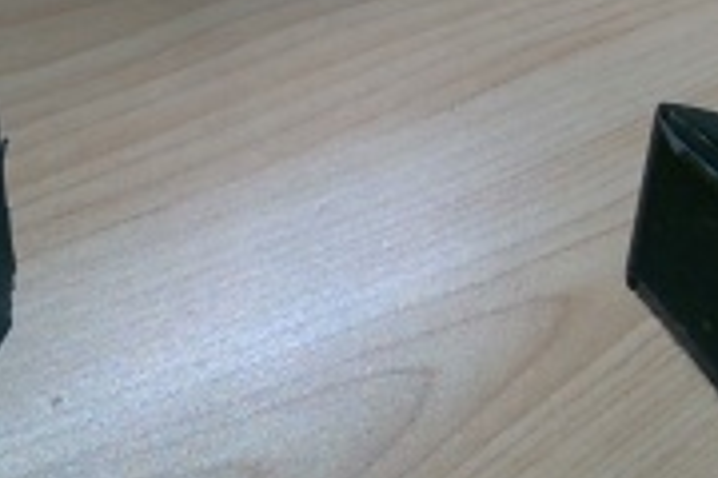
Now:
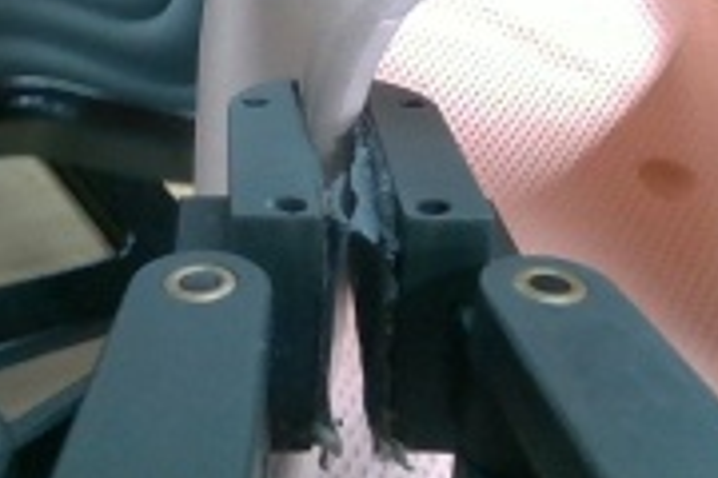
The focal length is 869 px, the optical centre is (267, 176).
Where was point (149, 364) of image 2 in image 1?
on the gripper
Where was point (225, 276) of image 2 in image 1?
on the gripper
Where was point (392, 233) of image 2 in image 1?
on the gripper
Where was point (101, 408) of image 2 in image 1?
on the gripper
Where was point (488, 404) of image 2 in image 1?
on the gripper
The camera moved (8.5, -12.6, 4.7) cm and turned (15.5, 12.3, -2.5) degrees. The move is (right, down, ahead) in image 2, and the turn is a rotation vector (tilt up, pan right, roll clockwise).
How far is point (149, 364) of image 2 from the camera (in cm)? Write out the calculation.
Match in image 1: it moves with the camera, so can't triangulate
Depth ≈ 6.5 cm
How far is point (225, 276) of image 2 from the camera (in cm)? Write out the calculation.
Match in image 1: it moves with the camera, so can't triangulate
Depth ≈ 7.6 cm
